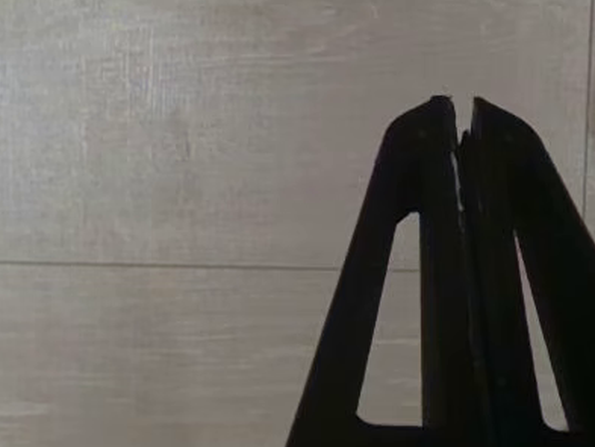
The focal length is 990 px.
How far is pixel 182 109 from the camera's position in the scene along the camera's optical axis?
0.540 metres

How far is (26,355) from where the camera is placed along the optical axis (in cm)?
57.2

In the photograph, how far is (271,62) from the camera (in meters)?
0.531

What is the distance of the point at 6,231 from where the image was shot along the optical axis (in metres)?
0.561

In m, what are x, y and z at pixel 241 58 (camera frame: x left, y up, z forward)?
(0.029, 0.090, 0.532)

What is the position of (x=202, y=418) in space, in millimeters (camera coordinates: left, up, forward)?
(52, -109, 568)

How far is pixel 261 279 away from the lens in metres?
0.551

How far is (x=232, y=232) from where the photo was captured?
0.548m

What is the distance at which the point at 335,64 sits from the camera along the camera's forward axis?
0.528 metres

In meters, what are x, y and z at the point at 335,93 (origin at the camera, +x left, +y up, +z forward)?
(-0.022, 0.071, 0.530)

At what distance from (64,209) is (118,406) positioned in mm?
116

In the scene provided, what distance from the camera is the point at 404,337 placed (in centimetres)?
54.6

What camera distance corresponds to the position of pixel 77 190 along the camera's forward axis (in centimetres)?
55.3
